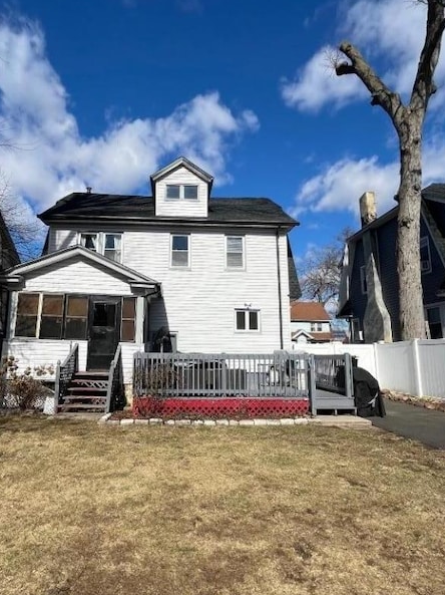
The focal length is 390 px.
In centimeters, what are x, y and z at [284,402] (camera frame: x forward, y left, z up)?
(983, -146, -257)

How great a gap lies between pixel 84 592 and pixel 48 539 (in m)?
0.96

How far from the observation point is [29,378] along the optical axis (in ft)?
35.0

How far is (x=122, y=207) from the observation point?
1701cm

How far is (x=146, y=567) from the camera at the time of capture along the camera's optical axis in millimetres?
3045

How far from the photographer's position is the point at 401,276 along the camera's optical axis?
1345 centimetres

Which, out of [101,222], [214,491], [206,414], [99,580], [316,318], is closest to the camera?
[99,580]

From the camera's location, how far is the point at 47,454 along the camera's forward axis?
615cm

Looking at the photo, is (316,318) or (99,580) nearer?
(99,580)

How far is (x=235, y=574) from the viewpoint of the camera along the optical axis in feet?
9.94

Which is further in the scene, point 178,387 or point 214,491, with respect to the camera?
point 178,387

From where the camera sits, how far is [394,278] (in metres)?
20.0

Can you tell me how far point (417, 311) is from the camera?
1301 centimetres

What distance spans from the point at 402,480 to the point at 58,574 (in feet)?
14.1

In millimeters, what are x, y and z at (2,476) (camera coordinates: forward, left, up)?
(5098, 2992, -2417)

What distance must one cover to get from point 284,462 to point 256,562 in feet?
9.50

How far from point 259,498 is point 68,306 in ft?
31.5

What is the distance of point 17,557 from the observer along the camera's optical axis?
10.2 ft

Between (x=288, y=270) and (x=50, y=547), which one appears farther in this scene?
(x=288, y=270)

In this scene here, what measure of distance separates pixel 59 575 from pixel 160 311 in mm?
12646

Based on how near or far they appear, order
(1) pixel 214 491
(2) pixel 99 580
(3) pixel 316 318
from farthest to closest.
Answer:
1. (3) pixel 316 318
2. (1) pixel 214 491
3. (2) pixel 99 580

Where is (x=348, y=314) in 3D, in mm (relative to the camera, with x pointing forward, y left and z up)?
(23840, -7237, -976)

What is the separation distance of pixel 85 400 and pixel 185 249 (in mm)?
7666
